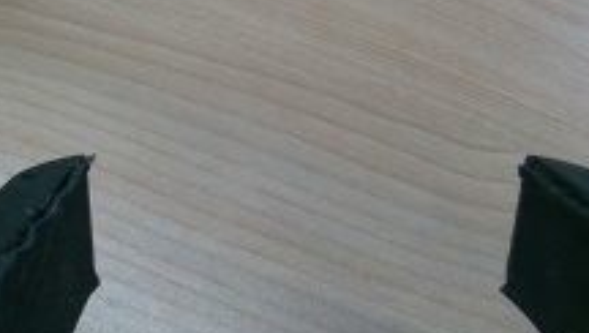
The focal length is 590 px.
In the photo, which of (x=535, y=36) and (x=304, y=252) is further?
(x=535, y=36)

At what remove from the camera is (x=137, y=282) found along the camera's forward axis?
0.137 meters

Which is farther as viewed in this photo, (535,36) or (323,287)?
(535,36)

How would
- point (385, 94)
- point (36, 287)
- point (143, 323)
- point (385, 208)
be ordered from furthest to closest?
point (385, 94), point (385, 208), point (143, 323), point (36, 287)

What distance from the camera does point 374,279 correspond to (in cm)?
14.4

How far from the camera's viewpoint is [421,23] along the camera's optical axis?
195mm

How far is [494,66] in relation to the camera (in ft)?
0.613

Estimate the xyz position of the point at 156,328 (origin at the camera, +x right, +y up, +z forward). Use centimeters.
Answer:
(-3.1, -3.6, 13.2)

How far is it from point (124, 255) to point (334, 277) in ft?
0.166

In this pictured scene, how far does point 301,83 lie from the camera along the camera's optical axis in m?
0.176

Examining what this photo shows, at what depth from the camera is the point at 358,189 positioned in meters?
0.157

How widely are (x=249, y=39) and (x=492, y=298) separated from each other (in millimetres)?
101

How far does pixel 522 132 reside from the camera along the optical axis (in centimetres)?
17.3

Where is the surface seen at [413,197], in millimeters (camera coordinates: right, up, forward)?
(31, -8, 158)

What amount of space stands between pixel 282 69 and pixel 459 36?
59mm

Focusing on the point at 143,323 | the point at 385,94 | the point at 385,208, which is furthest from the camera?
the point at 385,94

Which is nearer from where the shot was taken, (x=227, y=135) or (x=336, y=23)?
(x=227, y=135)

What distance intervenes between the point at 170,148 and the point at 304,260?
4.7 cm

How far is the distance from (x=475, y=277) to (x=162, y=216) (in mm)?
78

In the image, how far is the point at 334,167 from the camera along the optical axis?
0.160 metres

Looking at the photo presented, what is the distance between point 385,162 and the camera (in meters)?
0.163

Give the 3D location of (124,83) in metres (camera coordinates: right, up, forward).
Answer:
(-0.050, 0.024, 0.169)

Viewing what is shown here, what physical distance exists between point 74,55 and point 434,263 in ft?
0.386
